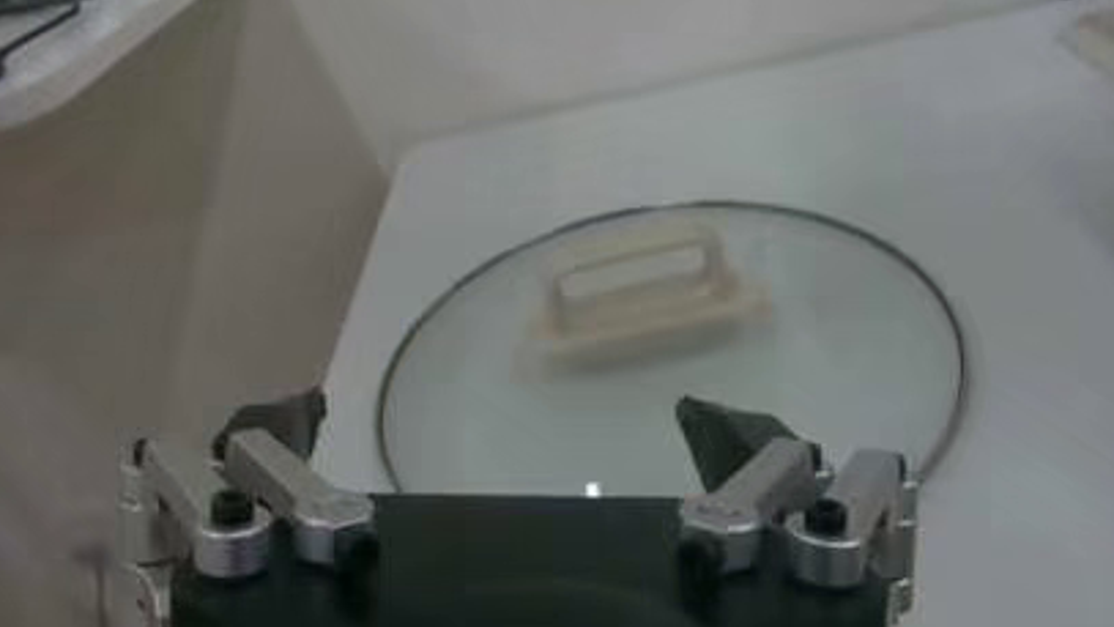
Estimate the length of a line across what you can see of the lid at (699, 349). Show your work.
Real size ≈ 28.3 cm
Endpoints: (400, 349), (962, 349)
Size in pixels = 962 - 400 = 562 px
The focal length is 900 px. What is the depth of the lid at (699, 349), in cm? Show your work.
Depth = focal length · real size / size in pixels = 900 · 28.3 / 562 = 45.3 cm
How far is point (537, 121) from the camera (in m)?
0.75
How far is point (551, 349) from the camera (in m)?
0.43
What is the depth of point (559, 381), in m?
0.45
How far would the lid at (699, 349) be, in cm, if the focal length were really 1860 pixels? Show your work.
Depth = focal length · real size / size in pixels = 1860 · 28.3 / 562 = 93.7 cm
